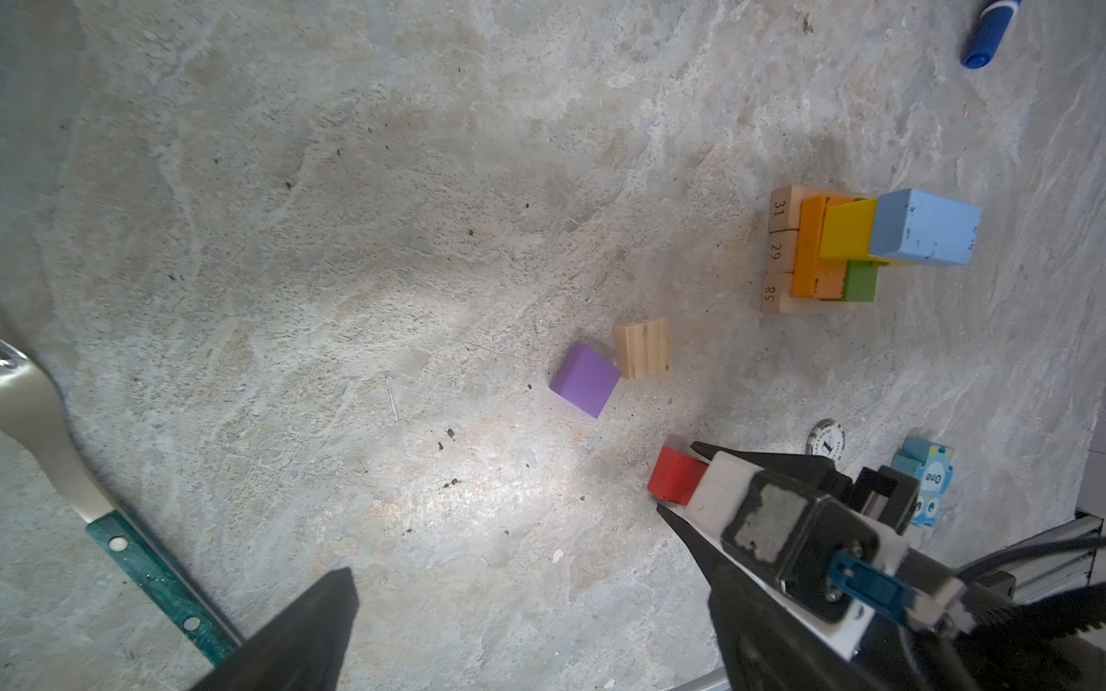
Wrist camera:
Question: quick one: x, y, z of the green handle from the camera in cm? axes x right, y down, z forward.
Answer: (-16.6, 7.9, 16.6)

